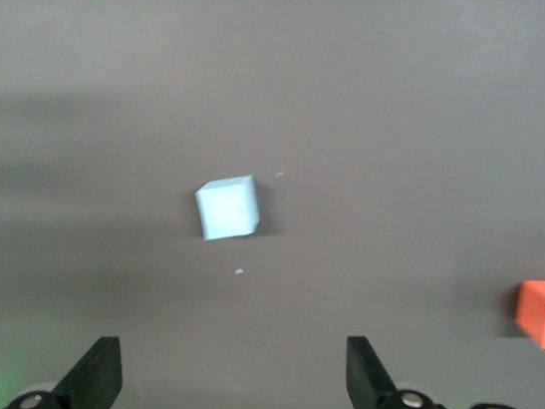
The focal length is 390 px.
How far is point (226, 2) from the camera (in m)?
0.454
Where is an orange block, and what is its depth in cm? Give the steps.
Pixel: (542, 307)
Endpoints: (542, 280), (542, 347)
Apparent size = 347 - 280 = 67 px
Physical size ~ 8.4 cm
Depth = focal length * physical size / apparent size = 390 * 8.4 / 67 = 48.9 cm
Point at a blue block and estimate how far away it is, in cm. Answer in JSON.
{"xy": [227, 204], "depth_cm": 46.3}
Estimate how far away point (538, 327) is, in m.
0.479
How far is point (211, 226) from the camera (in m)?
0.472
